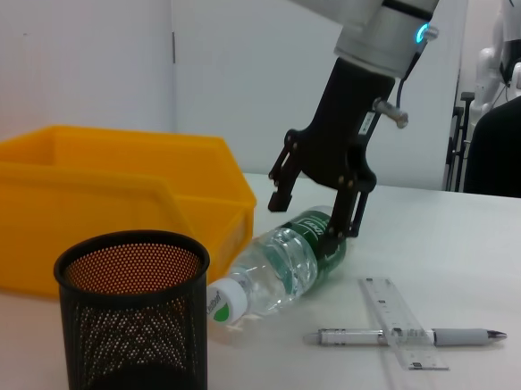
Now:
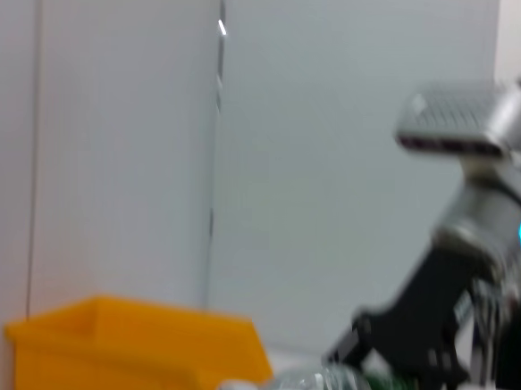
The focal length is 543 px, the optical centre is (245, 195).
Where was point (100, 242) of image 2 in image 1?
[63, 97]
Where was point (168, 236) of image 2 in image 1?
[138, 92]
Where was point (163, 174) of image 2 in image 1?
[126, 21]
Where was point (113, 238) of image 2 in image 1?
[77, 93]
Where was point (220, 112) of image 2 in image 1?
out of view
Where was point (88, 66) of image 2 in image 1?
out of view
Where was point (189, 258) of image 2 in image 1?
[164, 116]
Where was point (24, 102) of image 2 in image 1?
out of view
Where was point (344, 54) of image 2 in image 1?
out of view
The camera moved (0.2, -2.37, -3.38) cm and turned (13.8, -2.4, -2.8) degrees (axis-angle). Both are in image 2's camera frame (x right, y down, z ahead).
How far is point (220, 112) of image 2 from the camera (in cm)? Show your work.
In image 1: out of view, so can't triangulate
Depth ≈ 85.6 cm
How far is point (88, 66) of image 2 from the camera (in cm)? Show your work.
In image 1: out of view, so can't triangulate
Depth ≈ 57.0 cm
